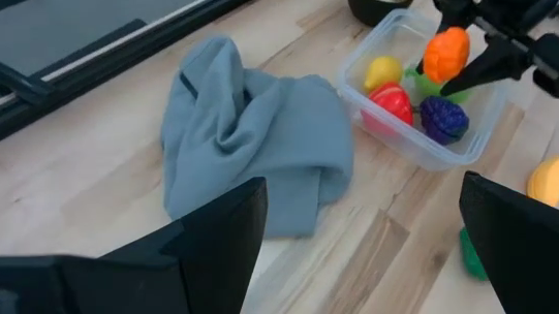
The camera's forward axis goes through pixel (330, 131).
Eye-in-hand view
Question: Measured from the camera, what are the coordinates of the orange pumpkin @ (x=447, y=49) along x right, y down, z forward? Please use centimeters.
Answer: [11.4, -8.0, 32.5]

